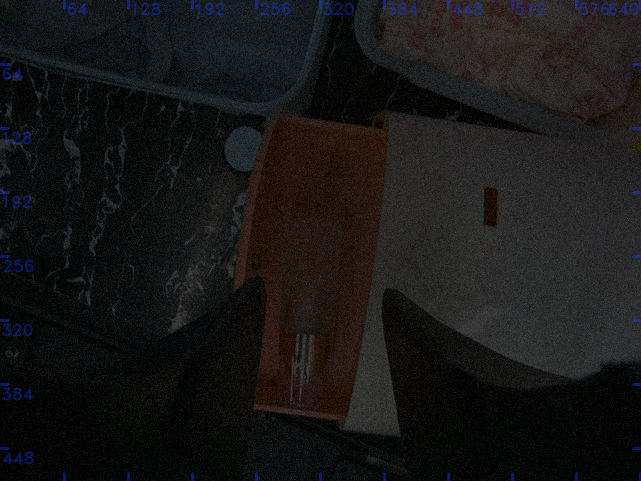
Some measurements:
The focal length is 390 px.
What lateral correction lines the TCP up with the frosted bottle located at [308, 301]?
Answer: Left by 0.7 cm.
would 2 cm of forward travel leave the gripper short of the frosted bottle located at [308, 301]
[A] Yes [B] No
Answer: A
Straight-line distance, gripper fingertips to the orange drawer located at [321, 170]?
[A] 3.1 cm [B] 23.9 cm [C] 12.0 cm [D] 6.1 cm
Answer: C
